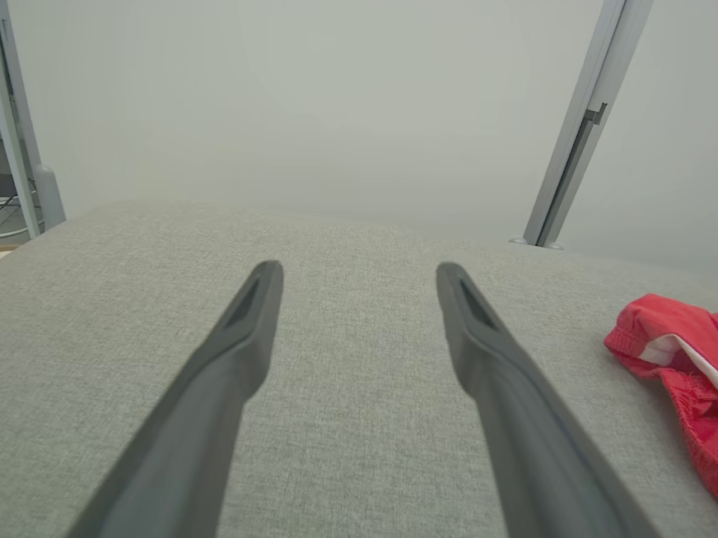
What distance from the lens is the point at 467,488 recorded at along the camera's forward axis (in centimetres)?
20.9

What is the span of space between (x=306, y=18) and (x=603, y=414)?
25.92 inches

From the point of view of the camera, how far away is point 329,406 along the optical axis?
242 mm

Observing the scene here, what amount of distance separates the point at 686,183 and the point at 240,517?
837mm

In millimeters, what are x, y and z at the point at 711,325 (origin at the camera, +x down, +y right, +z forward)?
(39, 238, 261)

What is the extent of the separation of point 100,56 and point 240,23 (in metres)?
0.272

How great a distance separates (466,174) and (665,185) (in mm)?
351

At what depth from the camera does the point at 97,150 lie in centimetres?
79.0

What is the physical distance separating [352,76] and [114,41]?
419 millimetres

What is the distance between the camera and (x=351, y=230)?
450 millimetres

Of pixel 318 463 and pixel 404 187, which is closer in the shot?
pixel 318 463

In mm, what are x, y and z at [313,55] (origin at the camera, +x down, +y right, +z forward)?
(-353, -75, 648)

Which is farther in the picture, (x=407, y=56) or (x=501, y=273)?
(x=407, y=56)

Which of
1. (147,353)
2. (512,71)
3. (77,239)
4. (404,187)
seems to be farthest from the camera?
(404,187)

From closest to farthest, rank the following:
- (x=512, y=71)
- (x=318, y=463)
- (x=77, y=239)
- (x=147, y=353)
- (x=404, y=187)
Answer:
(x=318, y=463) → (x=147, y=353) → (x=77, y=239) → (x=512, y=71) → (x=404, y=187)

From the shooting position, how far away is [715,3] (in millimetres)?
532

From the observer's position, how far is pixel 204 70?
683mm

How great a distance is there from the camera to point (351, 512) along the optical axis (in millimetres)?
197

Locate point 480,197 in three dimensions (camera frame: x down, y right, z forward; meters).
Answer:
(-0.132, 0.225, 0.735)

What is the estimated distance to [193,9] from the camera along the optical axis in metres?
0.635

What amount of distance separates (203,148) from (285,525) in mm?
713

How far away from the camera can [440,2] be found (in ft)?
1.917

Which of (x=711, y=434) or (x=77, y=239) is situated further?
(x=77, y=239)
